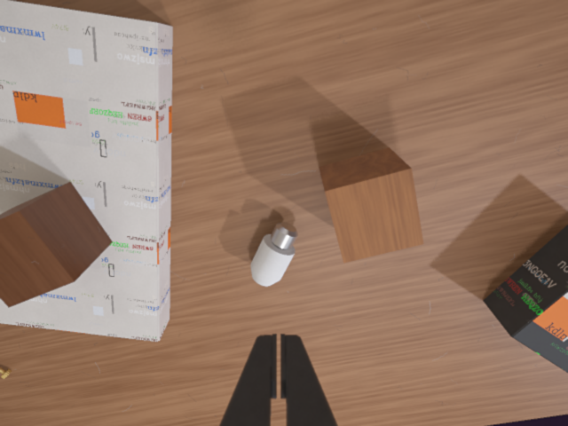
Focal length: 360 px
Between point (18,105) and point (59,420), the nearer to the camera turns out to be point (18,105).
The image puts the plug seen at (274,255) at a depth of 222 millimetres.
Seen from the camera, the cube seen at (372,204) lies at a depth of 184 millimetres.
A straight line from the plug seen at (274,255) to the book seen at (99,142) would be 117 millimetres long.
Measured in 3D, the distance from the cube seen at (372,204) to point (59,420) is 338 millimetres.
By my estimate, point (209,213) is 235 millimetres from the camera.
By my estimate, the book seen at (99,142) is 194 millimetres from the camera.
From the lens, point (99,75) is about 180 millimetres away.
